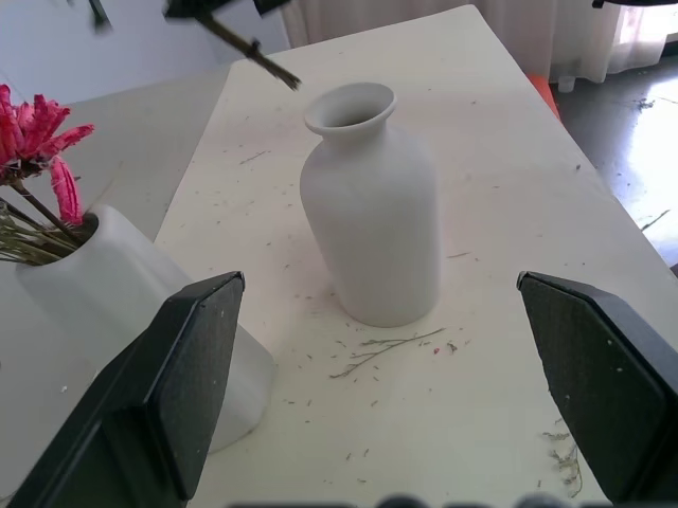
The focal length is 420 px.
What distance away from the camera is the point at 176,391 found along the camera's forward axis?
0.066m

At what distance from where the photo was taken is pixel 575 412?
0.263 ft

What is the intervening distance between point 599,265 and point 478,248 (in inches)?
3.04

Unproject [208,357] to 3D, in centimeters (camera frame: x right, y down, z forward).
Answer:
(-2.5, 1.9, 7.9)

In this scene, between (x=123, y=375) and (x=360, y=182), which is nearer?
(x=123, y=375)

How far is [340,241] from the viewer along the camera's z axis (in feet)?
0.738

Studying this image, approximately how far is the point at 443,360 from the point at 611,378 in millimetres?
187

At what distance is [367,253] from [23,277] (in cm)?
15.2

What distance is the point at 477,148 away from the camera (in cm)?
39.0

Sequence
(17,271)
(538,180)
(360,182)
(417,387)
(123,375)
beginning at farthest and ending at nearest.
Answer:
(538,180)
(417,387)
(360,182)
(17,271)
(123,375)

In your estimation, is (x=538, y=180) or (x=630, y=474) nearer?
(x=630, y=474)

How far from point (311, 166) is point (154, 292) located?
3.90 inches

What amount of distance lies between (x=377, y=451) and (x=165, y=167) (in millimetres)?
422

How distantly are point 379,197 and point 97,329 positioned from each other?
0.454 feet

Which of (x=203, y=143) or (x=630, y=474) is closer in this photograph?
(x=630, y=474)

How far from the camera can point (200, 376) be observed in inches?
2.97

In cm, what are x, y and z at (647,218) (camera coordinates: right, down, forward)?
(88.2, -10.5, 117.4)

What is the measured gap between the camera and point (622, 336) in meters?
0.068

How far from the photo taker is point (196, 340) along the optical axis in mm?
75

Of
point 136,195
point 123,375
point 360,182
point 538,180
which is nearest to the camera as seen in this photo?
point 123,375

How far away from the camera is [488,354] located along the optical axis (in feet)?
0.807

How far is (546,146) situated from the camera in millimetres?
369

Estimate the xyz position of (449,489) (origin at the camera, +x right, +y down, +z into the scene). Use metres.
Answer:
(0.055, 0.115, 0.203)
